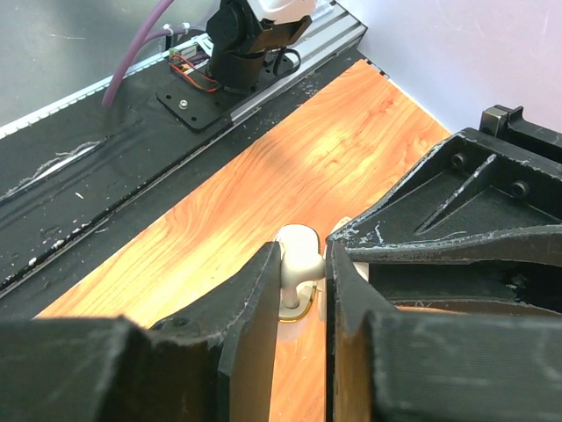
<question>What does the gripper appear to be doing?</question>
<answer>It seems to be grasping or handling a small white object above a wood-patterned surface.</answer>
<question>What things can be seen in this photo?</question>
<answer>Black gripper fingers, a small white object, a wood-grain surface, a black and white device on a mount, a metal rail, a purple cable and a pale panel are in view.</answer>
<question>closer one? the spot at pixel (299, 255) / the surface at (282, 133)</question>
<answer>The spot at pixel (299, 255).</answer>
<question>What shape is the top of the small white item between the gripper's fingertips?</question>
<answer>Its top is rounded.</answer>
